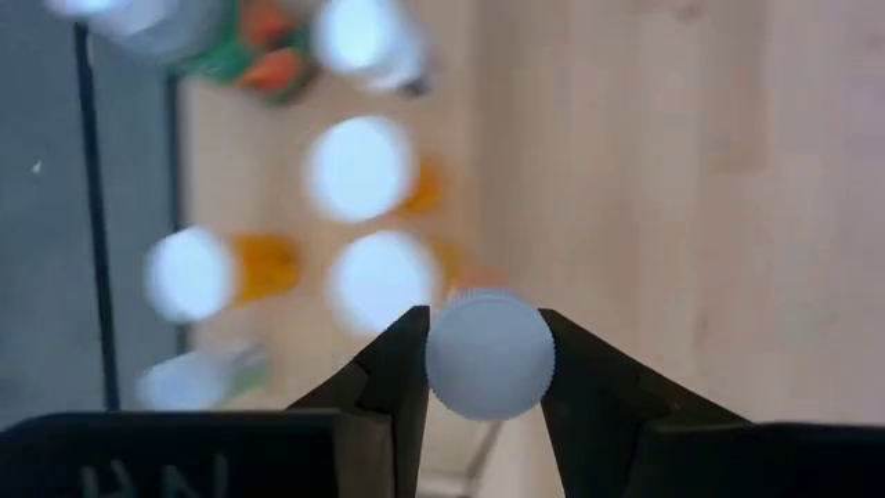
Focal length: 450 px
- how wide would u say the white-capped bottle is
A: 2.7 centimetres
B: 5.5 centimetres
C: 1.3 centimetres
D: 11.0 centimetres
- A: 2.7 centimetres
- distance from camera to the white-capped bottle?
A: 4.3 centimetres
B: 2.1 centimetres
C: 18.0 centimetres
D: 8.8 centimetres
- D: 8.8 centimetres
